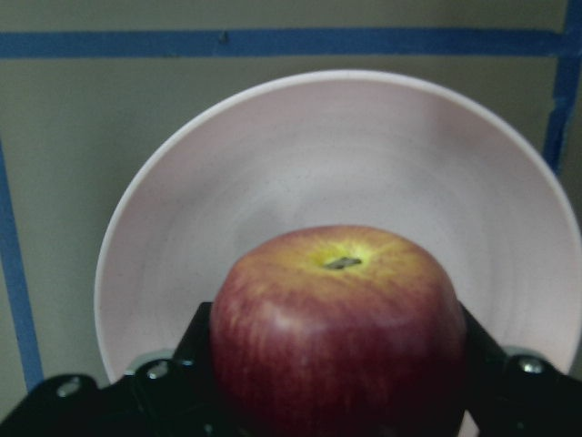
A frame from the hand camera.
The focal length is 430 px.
| further back: the spot at [487, 397] or the spot at [160, 25] | spot at [160, 25] |
| 3D dist the spot at [355, 17] to the spot at [160, 25] (mm) | 76 |
| the spot at [406, 406] distance from the spot at [133, 81] (mm) | 152 |
| the spot at [133, 81] depth estimate (mm) | 171 |
| more distant of the spot at [406, 406] / the spot at [166, 259] | spot at [166, 259] |
| line length the spot at [487, 397] to the spot at [541, 281] (mm) | 80 |
| camera depth of the spot at [355, 17] (mm) | 164 |
